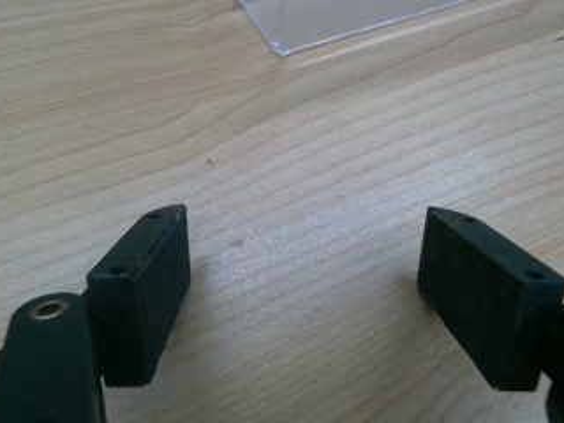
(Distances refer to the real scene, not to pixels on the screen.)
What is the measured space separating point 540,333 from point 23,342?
3.82 inches

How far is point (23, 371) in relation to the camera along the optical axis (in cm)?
5.4

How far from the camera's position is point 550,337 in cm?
7.8

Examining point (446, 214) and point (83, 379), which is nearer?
point (83, 379)

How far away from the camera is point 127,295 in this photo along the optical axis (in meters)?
0.071

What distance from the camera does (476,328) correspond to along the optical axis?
0.094 m

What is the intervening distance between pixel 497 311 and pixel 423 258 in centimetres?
5.6

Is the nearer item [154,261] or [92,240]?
[154,261]

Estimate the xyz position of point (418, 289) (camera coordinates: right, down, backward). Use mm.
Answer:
(56, 32, -160)

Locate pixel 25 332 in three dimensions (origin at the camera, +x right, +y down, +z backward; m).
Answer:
(-0.043, 0.020, -0.062)

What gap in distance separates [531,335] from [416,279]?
7.8cm

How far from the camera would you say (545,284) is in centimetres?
7.7

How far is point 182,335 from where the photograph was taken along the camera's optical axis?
0.141 metres

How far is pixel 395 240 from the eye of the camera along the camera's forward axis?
0.569 feet

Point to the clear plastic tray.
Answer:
(335, 20)

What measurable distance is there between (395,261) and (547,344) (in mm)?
89

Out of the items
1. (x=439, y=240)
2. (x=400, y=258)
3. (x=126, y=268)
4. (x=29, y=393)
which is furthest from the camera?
(x=400, y=258)

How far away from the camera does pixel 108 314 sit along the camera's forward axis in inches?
2.84
